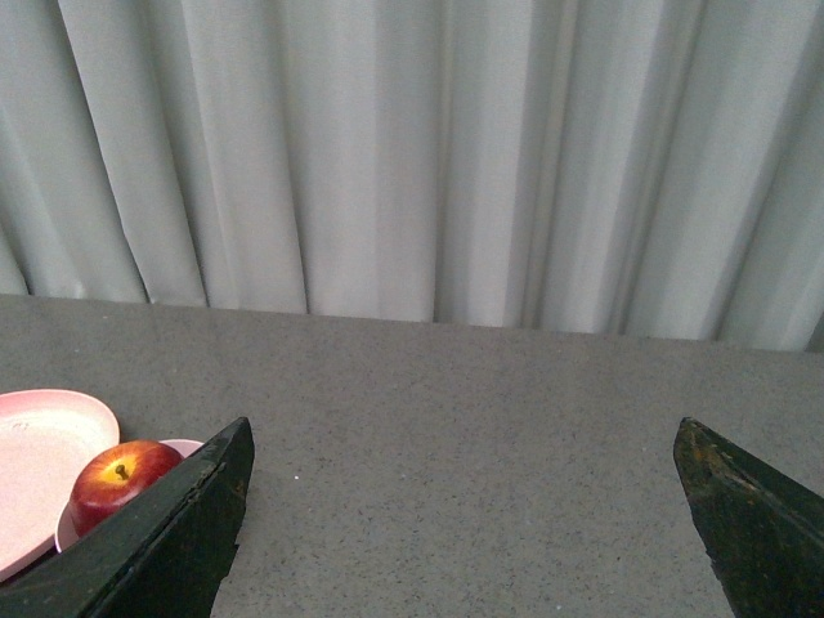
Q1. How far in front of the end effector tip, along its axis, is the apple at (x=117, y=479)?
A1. 16.8 cm

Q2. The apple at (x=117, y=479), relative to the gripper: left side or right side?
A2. left

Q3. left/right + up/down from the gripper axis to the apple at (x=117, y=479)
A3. 21.0 cm left and 20.2 cm down

